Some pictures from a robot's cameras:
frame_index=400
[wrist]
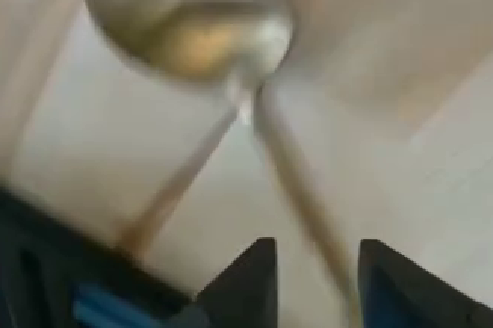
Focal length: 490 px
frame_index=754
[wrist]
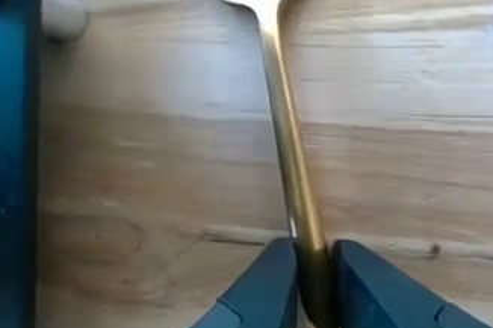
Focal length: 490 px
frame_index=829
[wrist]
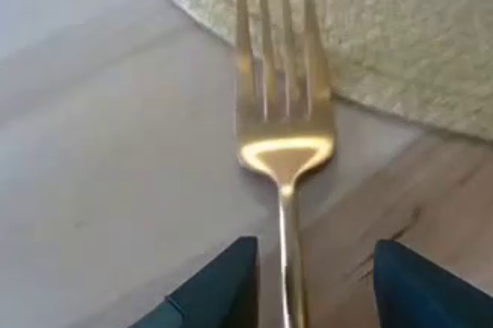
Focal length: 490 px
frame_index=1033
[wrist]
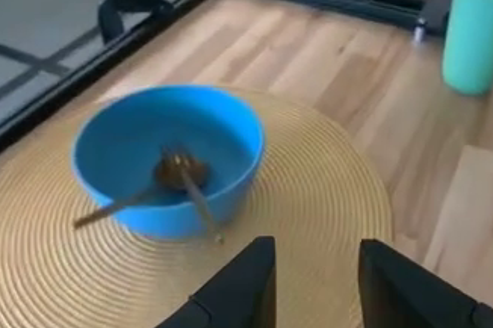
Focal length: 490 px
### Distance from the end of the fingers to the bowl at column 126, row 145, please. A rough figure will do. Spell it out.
thirty-seven centimetres

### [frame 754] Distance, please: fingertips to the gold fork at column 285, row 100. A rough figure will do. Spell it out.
four centimetres

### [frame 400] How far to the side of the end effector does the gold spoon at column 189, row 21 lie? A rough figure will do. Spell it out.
four centimetres left

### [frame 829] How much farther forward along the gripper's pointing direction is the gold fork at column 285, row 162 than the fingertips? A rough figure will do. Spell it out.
three centimetres

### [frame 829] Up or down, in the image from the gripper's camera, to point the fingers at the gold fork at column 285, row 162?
up

